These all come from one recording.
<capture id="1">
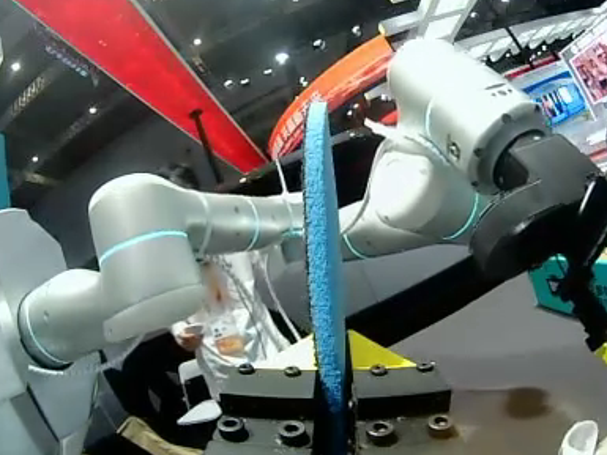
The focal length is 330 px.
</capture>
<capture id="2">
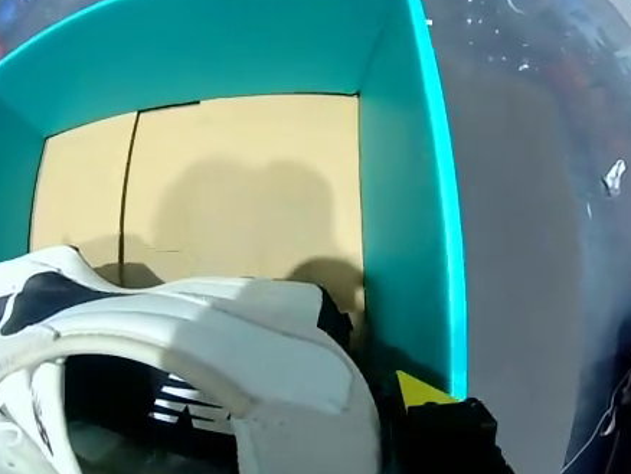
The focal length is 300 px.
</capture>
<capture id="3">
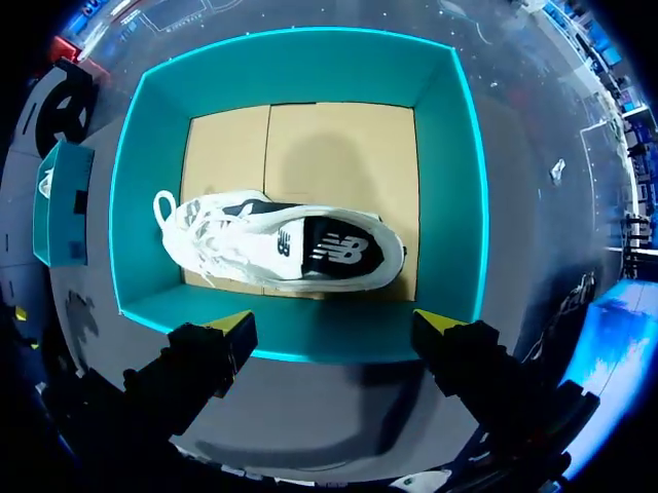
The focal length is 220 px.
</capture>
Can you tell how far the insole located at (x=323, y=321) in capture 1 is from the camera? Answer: roughly 0.09 m
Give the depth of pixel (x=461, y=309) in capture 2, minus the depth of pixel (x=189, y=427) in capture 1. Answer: -1.91 m
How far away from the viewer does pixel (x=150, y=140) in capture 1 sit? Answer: roughly 6.31 m
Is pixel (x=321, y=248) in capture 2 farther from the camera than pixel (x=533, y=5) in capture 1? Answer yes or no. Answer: no
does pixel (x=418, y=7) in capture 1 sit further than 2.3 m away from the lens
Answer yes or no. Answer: yes
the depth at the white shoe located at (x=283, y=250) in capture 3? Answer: roughly 0.18 m
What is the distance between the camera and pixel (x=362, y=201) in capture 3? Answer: roughly 0.28 m
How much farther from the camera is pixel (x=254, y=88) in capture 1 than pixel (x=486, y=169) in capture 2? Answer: 6.35 m
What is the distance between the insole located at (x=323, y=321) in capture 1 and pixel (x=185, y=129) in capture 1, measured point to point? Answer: roughly 7.21 m
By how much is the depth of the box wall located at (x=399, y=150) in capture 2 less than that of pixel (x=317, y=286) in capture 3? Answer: 0.03 m
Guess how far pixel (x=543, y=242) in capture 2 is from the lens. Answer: roughly 0.26 m
